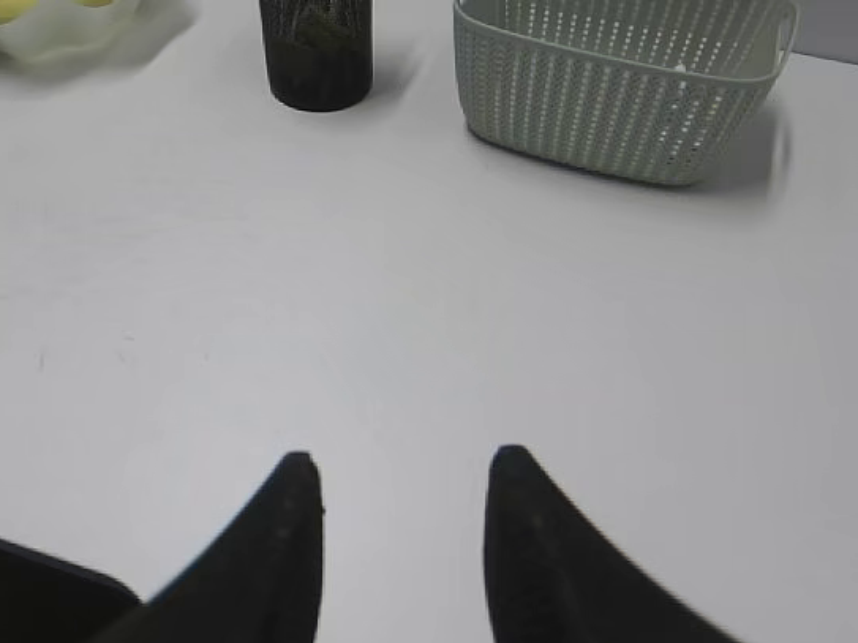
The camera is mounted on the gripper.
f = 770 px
(1) camera to the basket at 626,79 distance pls
Use millimetres. No need to be exact. Don't use digits.
Solution: four hundred forty-six millimetres
(2) Need the left-right offset of the basket at 626,79 wrt the fingertips. Use millimetres. No need to be exact. Don't use digits.
Solution: right by one hundred thirty-two millimetres
(3) For the gripper to line up with the basket at 626,79, what vertical move in the end effector's frame is needed (millimetres)? No need to be exact. Don't use digits.
Solution: up by twenty-nine millimetres
